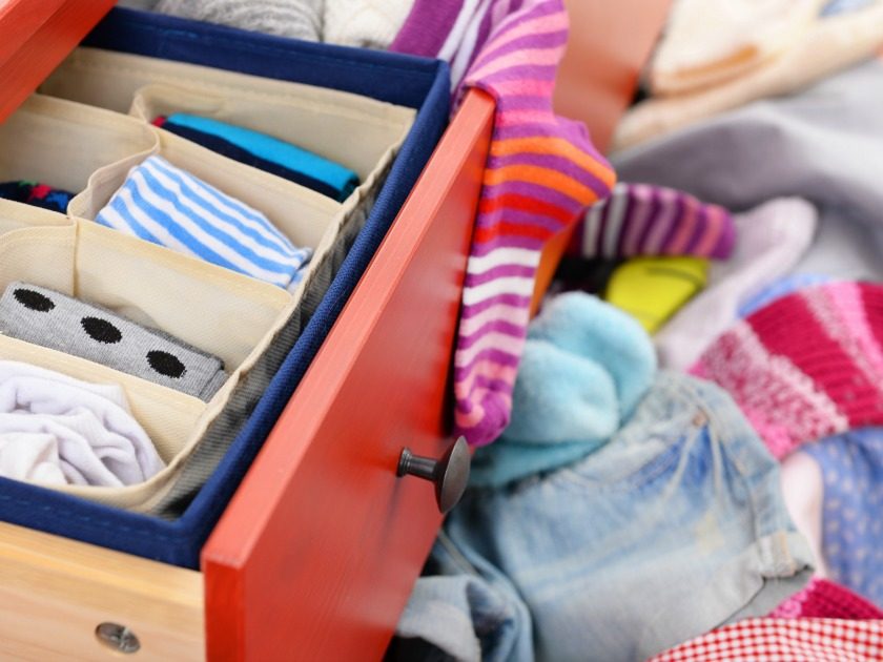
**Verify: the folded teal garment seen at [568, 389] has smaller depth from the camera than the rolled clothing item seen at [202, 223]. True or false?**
false

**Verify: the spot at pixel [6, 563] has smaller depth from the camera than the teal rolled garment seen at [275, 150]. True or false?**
true

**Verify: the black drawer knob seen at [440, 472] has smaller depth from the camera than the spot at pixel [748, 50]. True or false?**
true

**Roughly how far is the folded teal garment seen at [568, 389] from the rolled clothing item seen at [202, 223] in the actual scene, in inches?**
The real-world distance between the folded teal garment seen at [568, 389] and the rolled clothing item seen at [202, 223] is approximately 11.1 inches.

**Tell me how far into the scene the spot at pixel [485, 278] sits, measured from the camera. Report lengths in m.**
The range from the camera to the spot at pixel [485, 278] is 0.791 metres.

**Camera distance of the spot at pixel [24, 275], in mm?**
Seen from the camera, the spot at pixel [24, 275] lies at a depth of 703 millimetres.

